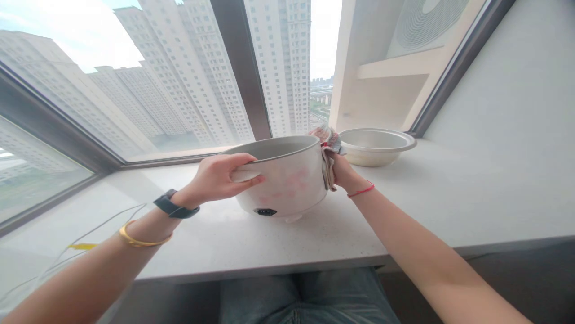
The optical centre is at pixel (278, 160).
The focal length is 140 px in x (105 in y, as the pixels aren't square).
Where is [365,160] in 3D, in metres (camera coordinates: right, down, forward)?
(0.285, 0.002, 0.456)

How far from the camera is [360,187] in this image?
0.271 meters

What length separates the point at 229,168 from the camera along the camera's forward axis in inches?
7.80

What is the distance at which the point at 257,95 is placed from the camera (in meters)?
0.481

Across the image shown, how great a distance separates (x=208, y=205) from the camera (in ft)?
1.380

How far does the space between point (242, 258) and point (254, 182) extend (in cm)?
23.1

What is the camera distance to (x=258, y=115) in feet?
1.694

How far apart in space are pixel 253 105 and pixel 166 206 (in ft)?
1.521

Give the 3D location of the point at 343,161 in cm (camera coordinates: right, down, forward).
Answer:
(13.5, 0.3, 29.0)

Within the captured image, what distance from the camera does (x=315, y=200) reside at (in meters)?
0.276

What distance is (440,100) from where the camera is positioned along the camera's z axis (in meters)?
0.525

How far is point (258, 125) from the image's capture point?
0.540 meters

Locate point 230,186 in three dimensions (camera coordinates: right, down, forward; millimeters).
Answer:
(-66, 49, 192)

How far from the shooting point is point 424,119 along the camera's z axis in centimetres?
59.1
